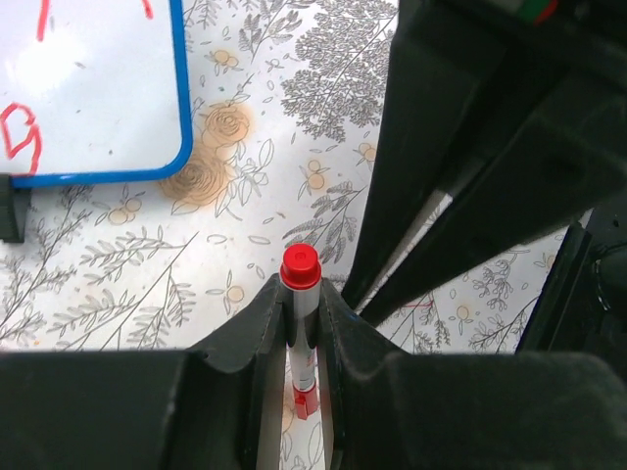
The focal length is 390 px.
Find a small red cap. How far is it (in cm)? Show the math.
Pixel: (301, 269)
Edge pixels: (300, 244), (300, 289)
Apparent size = 289 - 244 = 45 px
True size ≈ 1.1 cm
Depth = focal length · true size / apparent size = 390 · 1.1 / 45 = 9.5 cm
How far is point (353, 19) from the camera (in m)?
0.300
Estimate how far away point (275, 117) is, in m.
0.255
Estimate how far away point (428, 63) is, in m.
0.078
